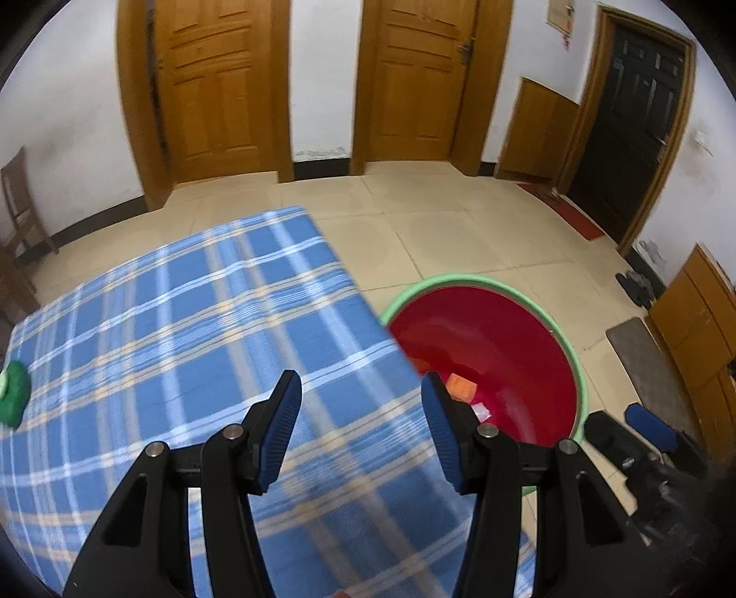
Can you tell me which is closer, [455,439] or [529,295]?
[455,439]

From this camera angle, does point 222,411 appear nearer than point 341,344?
Yes

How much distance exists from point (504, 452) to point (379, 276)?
1.025 m

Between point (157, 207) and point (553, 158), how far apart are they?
3052 millimetres

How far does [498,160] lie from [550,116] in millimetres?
638

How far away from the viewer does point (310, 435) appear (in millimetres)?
174

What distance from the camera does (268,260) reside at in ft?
0.939

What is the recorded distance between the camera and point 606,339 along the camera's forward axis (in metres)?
0.935

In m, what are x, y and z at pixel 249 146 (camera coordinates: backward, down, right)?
(-1.503, -1.013, -0.738)

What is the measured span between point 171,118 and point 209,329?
6.302 ft

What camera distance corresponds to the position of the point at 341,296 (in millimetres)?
257

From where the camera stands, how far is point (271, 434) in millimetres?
78

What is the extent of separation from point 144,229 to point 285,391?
1.756 metres

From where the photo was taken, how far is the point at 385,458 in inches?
6.58

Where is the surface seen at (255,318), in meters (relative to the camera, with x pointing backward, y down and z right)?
(-0.235, 0.012, -0.095)

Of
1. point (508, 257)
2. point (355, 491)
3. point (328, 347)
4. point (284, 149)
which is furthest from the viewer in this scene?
point (284, 149)

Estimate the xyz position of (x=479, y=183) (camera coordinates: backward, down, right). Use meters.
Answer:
(-1.787, -0.873, 0.825)

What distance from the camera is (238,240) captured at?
306 millimetres

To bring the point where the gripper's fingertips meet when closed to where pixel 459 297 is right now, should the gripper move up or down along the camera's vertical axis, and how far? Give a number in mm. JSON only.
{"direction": "up", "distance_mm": 43}

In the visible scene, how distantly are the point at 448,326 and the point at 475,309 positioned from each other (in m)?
0.044

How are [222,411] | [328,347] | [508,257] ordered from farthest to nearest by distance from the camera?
[508,257]
[328,347]
[222,411]

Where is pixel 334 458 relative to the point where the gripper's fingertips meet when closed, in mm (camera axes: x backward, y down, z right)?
(-35, 66, -19)

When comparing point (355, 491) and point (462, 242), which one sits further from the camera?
point (462, 242)

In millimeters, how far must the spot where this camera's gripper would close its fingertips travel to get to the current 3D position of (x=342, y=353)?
90

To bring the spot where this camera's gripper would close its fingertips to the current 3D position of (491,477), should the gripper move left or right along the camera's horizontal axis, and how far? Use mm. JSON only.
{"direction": "right", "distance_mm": 32}

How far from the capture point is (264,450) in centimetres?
7.0

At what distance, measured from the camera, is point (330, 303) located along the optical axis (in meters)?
0.251
